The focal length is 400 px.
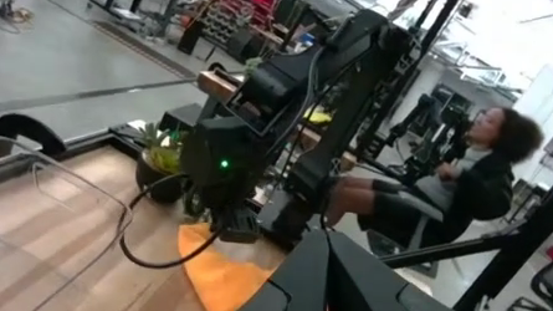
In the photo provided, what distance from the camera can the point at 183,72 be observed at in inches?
194.52

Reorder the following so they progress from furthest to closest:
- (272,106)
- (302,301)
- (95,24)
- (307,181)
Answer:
(95,24) > (307,181) > (272,106) > (302,301)

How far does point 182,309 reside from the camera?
1.562 ft

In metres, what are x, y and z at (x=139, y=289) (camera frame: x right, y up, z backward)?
(-0.160, -0.157, -0.471)

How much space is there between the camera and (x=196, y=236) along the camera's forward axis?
0.610m

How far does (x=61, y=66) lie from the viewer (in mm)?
3406

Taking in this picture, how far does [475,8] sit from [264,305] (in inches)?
206.49

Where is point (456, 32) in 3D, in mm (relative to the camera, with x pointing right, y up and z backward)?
(2075, 1405, -4609)

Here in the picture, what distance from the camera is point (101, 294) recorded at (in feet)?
1.439

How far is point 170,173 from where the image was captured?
0.635 meters

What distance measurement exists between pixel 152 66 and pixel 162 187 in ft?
14.542

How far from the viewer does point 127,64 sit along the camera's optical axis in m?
4.354

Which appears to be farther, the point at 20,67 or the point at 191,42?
the point at 191,42

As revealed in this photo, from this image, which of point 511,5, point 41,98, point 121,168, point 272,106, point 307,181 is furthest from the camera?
point 511,5

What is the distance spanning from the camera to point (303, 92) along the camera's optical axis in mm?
481

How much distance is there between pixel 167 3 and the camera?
16.958ft

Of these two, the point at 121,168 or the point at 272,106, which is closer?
the point at 272,106

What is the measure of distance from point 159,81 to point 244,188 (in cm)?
419.2

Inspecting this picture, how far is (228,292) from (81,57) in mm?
3855

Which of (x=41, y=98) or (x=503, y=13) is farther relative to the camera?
(x=503, y=13)

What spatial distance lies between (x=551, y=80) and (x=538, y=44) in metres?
0.438

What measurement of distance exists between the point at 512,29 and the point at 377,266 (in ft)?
17.477

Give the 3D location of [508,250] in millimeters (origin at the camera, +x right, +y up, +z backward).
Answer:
(405, -165, -670)
